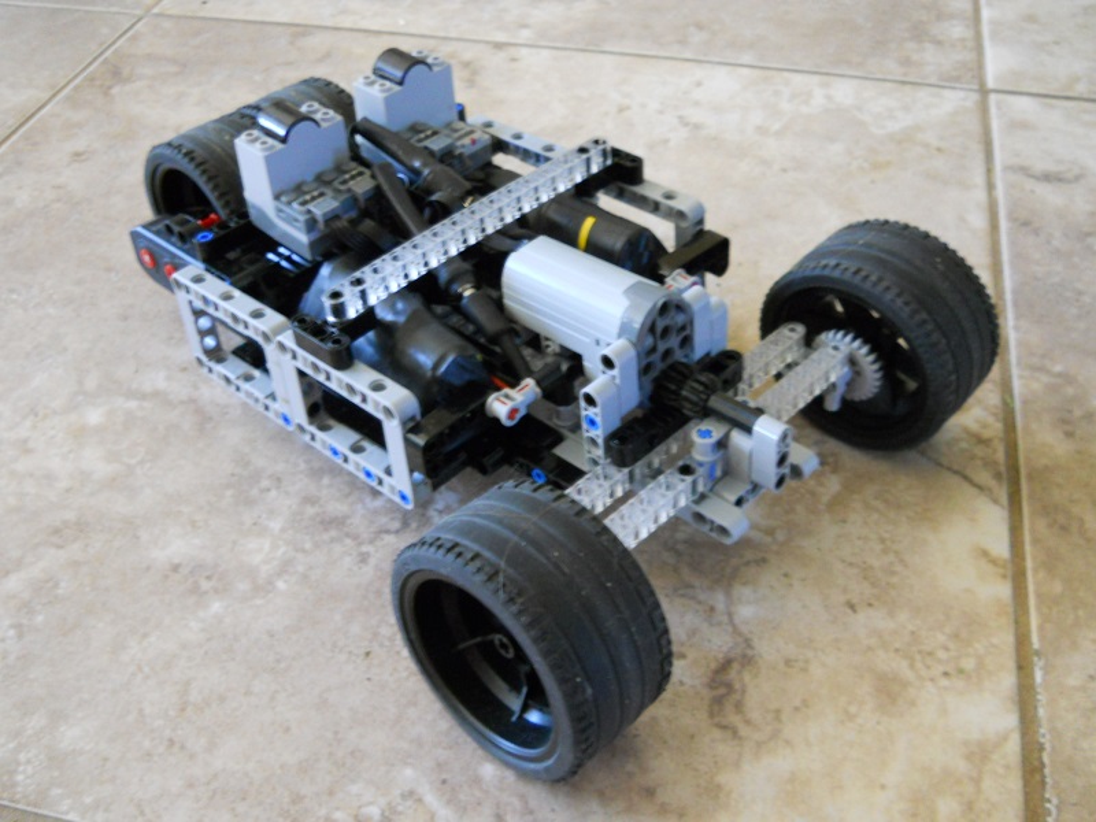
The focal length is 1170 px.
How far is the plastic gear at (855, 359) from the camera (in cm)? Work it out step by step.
Edge pixels: (832, 330), (868, 400)
Actual size ≈ 2.5 cm
Size in pixels = sqrt((868 - 832)^2 + (400 - 330)^2) = 79 px
Distance = focal length * actual size / size in pixels = 1170 * 2.5 / 79 = 37.0 cm
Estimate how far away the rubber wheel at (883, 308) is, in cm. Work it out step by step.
Edge pixels: (801, 413), (973, 270)
Actual size ≈ 7.3 cm
Size in pixels = sqrt((973 - 801)^2 + (413 - 270)^2) = 224 px
Distance = focal length * actual size / size in pixels = 1170 * 7.3 / 224 = 38.1 cm
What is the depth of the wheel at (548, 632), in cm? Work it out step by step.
Edge pixels: (446, 517), (620, 734)
Actual size ≈ 7.1 cm
Size in pixels = sqrt((620 - 446)^2 + (734 - 517)^2) = 278 px
Distance = focal length * actual size / size in pixels = 1170 * 7.1 / 278 = 29.9 cm
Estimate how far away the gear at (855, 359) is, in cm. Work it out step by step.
Edge pixels: (832, 330), (868, 400)
Actual size ≈ 2.5 cm
Size in pixels = sqrt((868 - 832)^2 + (400 - 330)^2) = 79 px
Distance = focal length * actual size / size in pixels = 1170 * 2.5 / 79 = 37.0 cm
